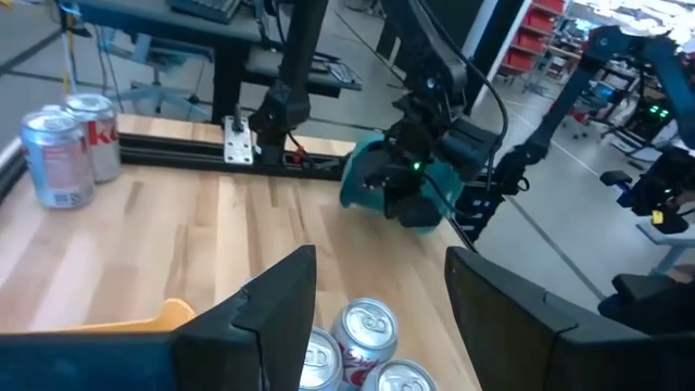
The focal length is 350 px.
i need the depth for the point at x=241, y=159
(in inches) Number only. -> 26.5
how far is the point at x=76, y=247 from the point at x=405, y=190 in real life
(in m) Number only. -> 0.452
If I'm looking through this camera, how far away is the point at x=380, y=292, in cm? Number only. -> 52.6
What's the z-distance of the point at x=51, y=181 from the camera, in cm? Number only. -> 45.9
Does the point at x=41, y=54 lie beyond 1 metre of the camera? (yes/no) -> Yes
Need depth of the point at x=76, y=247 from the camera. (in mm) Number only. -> 446
